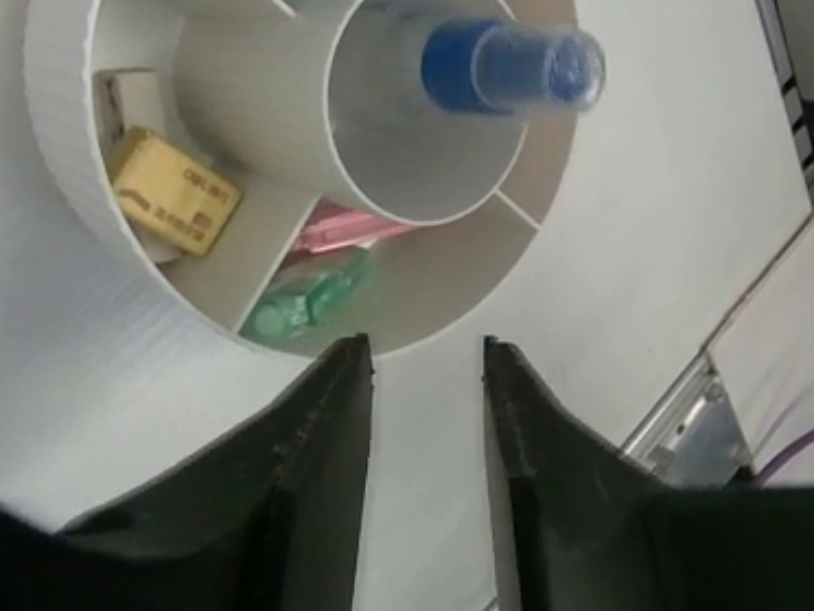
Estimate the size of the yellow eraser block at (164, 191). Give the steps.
Actual size ≈ 3.4 cm
Edge pixels: (112, 157), (222, 229)
Size in pixels = √((222 - 112)² + (229 - 157)²) = 131 px
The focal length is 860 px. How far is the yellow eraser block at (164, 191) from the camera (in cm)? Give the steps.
Depth = focal length · actual size / size in pixels = 860 · 3.4 / 131 = 22.3 cm
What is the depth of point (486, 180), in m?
0.223
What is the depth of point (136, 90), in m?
0.235
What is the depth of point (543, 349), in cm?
41.6
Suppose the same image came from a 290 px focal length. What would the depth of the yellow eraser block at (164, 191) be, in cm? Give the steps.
Depth = focal length · actual size / size in pixels = 290 · 3.4 / 131 = 7.5 cm
